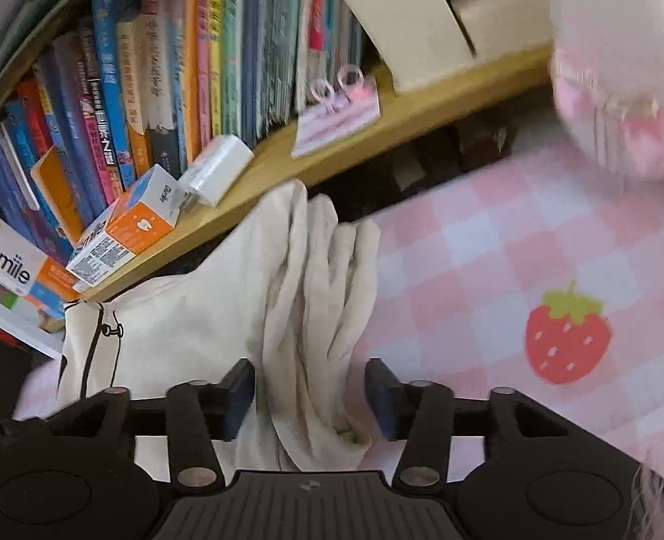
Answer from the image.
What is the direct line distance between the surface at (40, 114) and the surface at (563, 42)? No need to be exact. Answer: 39 centimeters
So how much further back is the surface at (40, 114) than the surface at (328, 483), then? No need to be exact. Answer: 19 centimeters
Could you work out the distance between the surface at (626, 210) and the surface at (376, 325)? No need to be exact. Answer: 14 centimeters
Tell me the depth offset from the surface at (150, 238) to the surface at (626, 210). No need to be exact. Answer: -16 centimeters
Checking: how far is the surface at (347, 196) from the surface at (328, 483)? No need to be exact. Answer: 21 centimeters
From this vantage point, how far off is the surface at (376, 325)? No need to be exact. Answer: 19 centimeters
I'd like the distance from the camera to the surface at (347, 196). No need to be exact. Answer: 25 centimeters
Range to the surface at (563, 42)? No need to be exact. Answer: 12 centimeters
